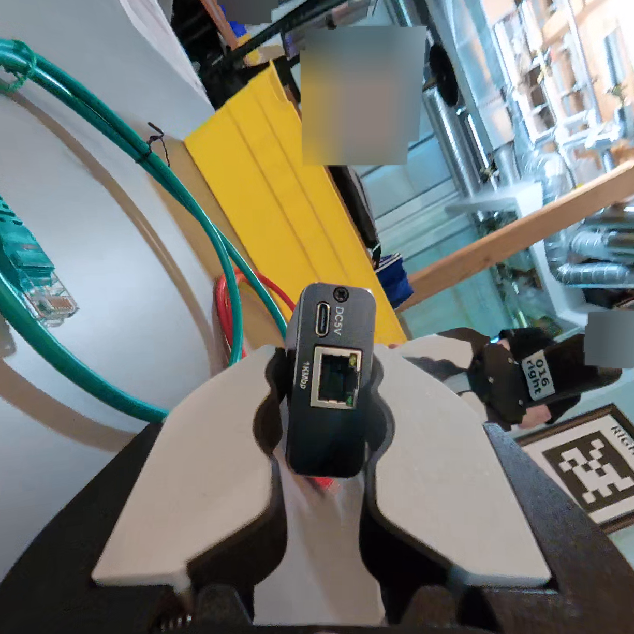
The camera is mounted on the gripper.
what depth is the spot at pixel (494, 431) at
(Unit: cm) Approx. 9 centimeters.
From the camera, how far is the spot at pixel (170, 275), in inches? Approx. 9 inches.
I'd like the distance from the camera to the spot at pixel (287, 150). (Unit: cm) Approx. 40 centimeters.
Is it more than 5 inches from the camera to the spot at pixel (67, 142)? Yes.
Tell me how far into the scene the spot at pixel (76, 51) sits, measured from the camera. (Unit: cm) Approx. 28 centimeters.
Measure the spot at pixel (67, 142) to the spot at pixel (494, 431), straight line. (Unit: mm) Approx. 222 millimeters.
